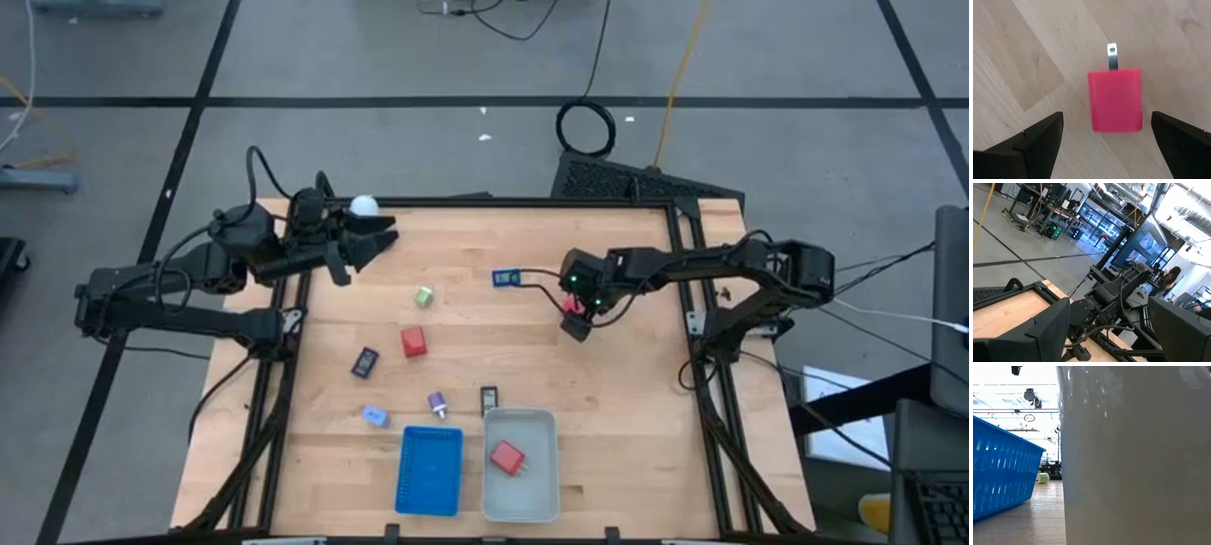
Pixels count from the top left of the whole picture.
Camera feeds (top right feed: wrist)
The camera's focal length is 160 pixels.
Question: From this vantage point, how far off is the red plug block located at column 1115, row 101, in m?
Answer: 0.094 metres from the camera.

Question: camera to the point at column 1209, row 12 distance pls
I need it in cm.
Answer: Close to 11.3 centimetres.

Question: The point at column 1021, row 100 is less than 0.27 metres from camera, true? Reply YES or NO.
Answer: YES

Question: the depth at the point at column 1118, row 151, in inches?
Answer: Approximately 5.2 inches.

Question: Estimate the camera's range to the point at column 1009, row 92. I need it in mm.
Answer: Around 146 millimetres.

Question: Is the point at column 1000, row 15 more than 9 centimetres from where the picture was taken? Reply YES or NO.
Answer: YES

